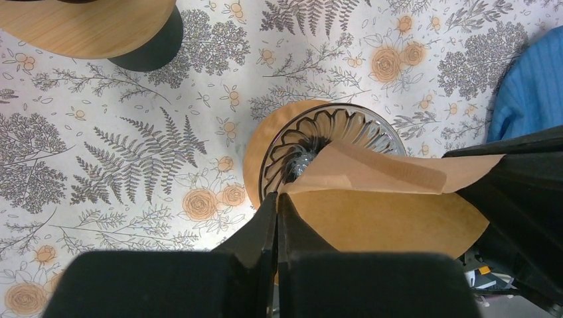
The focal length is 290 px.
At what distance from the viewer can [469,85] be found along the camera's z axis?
1.288 feet

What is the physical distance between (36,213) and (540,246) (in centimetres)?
42.1

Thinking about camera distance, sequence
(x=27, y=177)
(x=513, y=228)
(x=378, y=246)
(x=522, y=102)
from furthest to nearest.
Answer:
(x=522, y=102) > (x=27, y=177) > (x=378, y=246) > (x=513, y=228)

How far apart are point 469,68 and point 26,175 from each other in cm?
55.4

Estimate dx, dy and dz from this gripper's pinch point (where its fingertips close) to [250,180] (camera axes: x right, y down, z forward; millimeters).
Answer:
(-24, -4, 81)

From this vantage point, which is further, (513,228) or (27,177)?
(27,177)

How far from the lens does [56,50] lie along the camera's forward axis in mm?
167

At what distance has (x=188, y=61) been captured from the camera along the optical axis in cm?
31.3

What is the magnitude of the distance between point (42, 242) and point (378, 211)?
1.165ft

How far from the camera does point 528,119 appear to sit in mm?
377

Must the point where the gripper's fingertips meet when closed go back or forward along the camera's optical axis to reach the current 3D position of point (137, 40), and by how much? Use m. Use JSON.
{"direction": "forward", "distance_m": 0.027}

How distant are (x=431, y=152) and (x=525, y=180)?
309mm

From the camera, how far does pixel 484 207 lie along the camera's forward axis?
144mm

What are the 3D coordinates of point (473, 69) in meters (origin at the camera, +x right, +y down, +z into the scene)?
(0.264, -0.129, 0.390)

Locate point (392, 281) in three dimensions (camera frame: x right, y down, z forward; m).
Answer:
(0.012, 0.013, 0.031)

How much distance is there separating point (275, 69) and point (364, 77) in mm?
114

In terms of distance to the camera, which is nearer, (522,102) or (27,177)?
(27,177)

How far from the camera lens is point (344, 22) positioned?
343 millimetres

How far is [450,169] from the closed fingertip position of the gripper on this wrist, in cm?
8.3

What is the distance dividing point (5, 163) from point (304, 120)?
318mm

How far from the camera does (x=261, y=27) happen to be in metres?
0.324

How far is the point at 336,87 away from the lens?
35.3 centimetres

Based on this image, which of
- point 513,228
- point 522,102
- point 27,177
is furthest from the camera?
point 522,102

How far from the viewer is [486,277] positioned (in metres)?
0.454

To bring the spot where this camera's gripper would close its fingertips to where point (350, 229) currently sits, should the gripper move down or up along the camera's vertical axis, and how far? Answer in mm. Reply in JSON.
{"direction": "down", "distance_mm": 21}

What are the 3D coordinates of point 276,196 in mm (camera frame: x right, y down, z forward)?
(-3, 16, 137)
